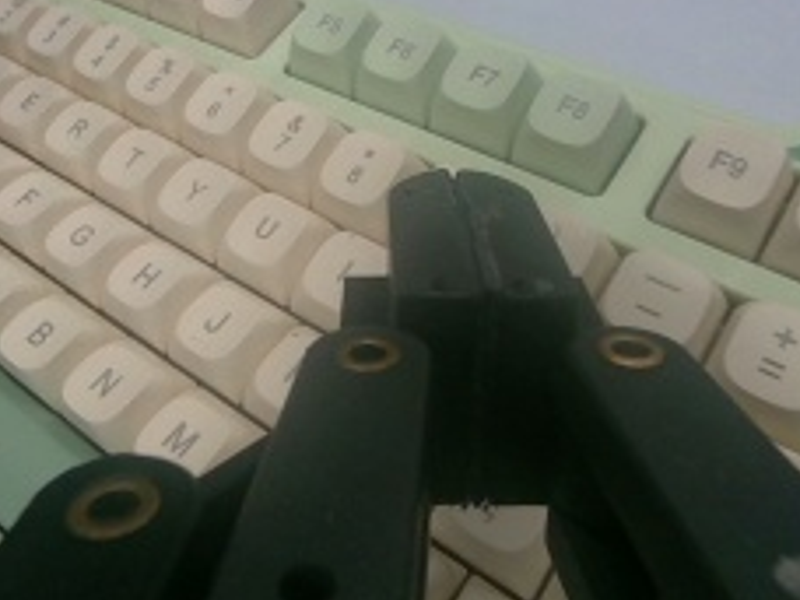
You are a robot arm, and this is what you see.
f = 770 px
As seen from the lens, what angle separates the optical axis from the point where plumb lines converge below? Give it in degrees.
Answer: 33°
